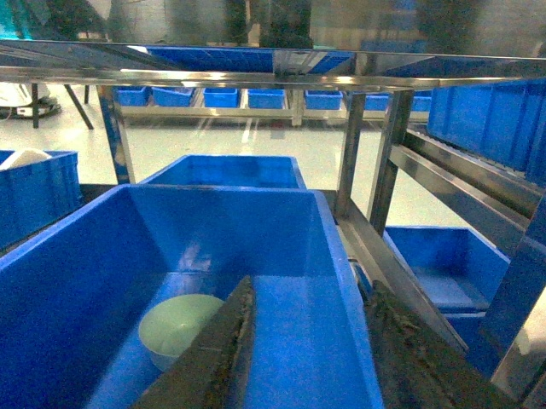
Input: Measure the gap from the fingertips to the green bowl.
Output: 43.9 centimeters
